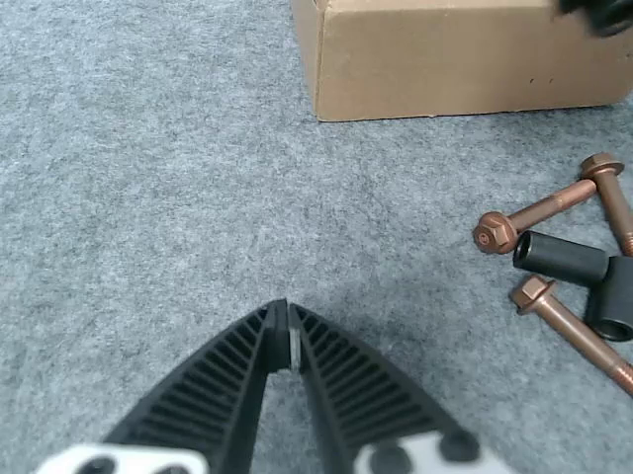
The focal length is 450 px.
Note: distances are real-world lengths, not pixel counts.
Distance from the spot at [607, 305] to the spot at [596, 421]? roughly 2 inches
Say the depth of the spot at [46, 368]. roughly 7 inches
Depth check: is the spot at [596, 421] in front of the spot at [433, 448] from the camera's point of view? Write 1 for yes and 0 for no. 0
Camera distance of the spot at [217, 276]? roughly 8 inches
Estimate how far from the lens the spot at [103, 389] is. roughly 7 inches
If I'm looking through this camera, how far away is the spot at [25, 409]? roughly 7 inches
Along the viewing direction, how far away is the spot at [607, 305]? roughly 7 inches
